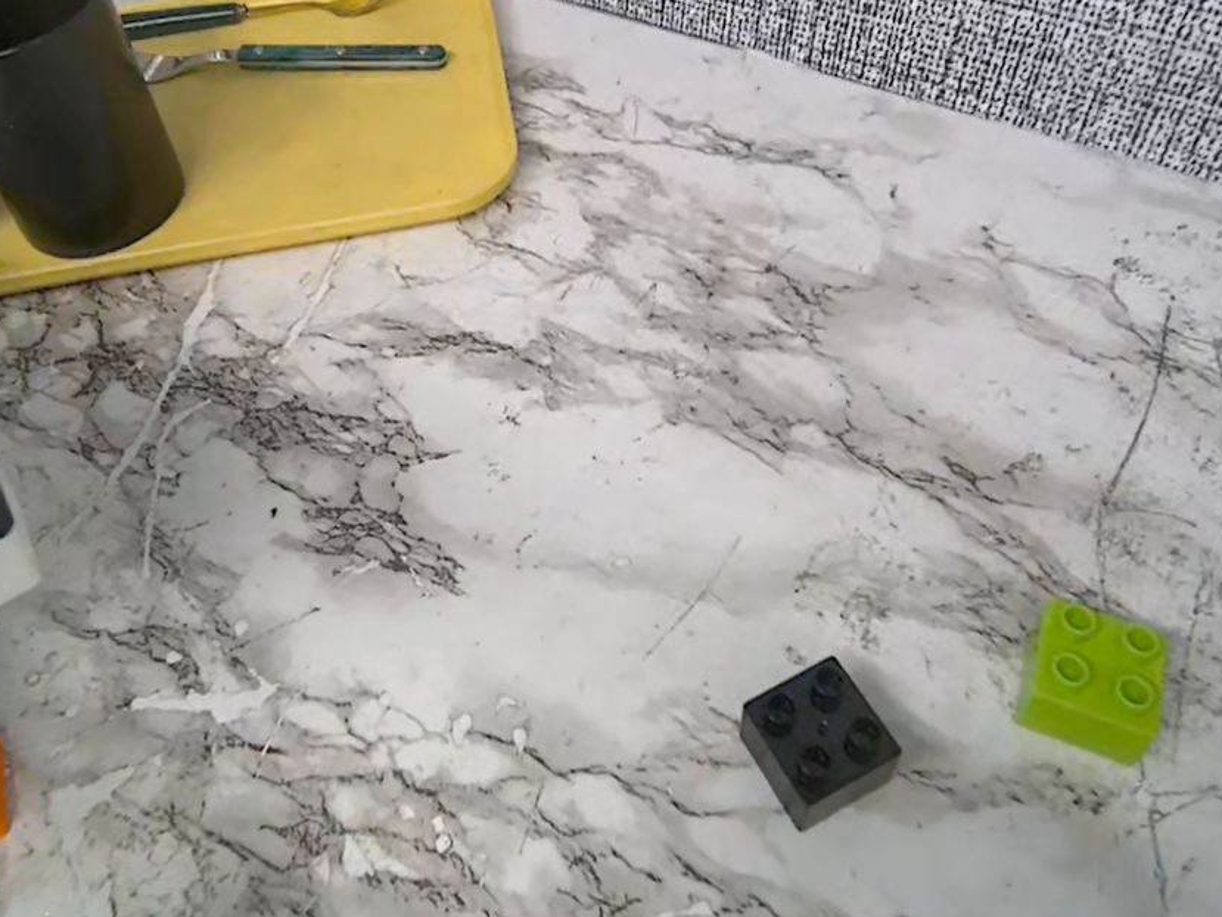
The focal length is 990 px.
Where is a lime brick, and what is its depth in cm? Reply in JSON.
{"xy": [1094, 687], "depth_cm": 27.7}
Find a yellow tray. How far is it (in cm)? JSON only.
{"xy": [308, 154], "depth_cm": 49.9}
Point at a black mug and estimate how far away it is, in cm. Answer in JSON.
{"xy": [24, 49], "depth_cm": 39.7}
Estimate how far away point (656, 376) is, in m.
0.392
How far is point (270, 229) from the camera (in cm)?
45.2
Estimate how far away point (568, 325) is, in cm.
41.5
